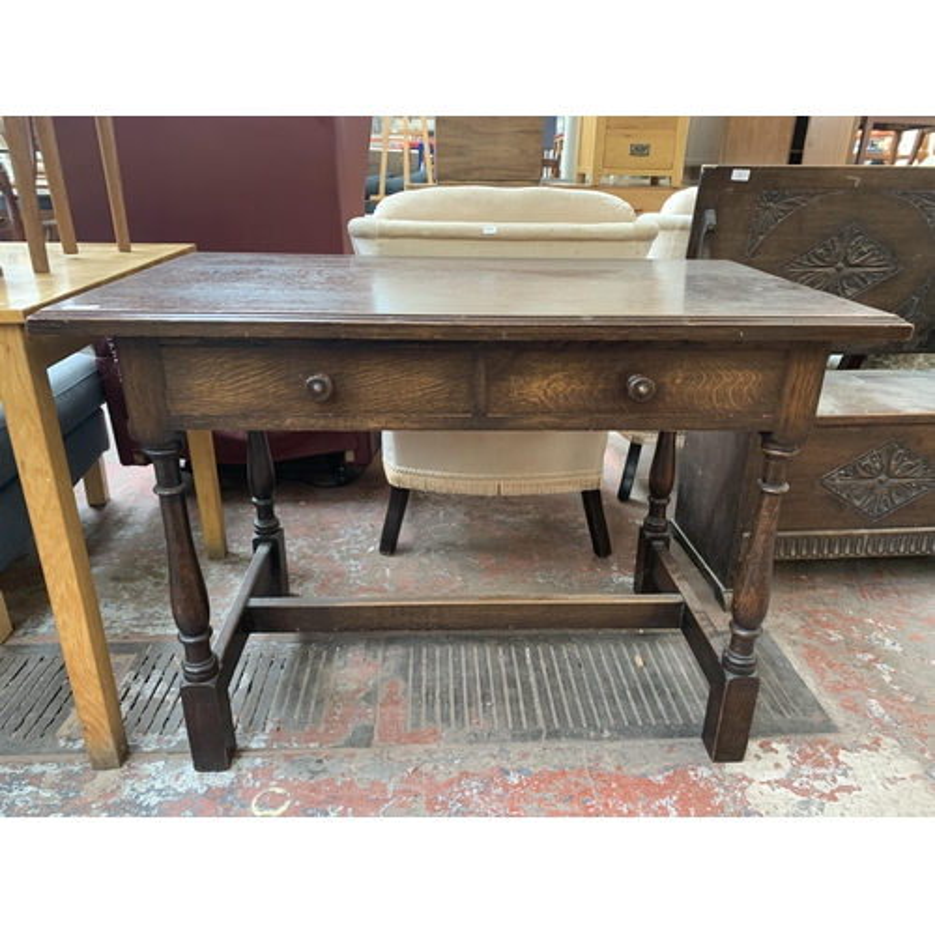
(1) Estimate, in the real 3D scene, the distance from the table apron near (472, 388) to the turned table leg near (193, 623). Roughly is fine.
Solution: roughly 2 feet
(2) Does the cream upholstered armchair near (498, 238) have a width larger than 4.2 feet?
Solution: no
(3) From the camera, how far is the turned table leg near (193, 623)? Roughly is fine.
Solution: roughly 5 feet
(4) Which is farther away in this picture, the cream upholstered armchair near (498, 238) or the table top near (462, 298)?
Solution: the cream upholstered armchair
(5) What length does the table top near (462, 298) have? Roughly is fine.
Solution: roughly 4 feet
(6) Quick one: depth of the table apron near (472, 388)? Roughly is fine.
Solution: roughly 4 feet
